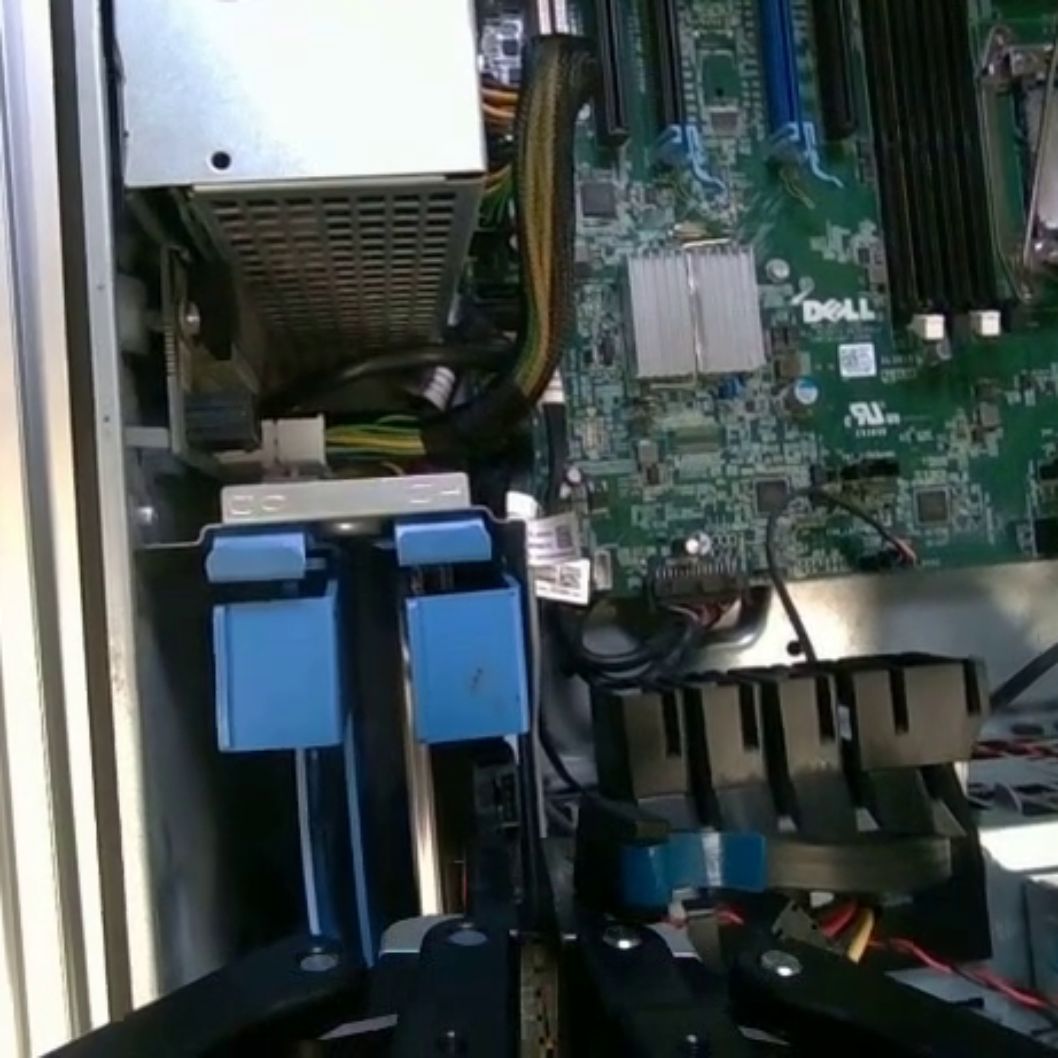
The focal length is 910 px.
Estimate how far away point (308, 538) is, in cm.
16.3
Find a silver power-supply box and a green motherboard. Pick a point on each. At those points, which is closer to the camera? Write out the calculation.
Silver power-supply box: pixel (304, 88), depth: about 15.4 cm
Green motherboard: pixel (1017, 432), depth: about 31.4 cm
Compare the depths: 15.4 < 31.4
Closer: silver power-supply box
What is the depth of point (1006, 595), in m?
0.326
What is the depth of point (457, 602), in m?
0.160
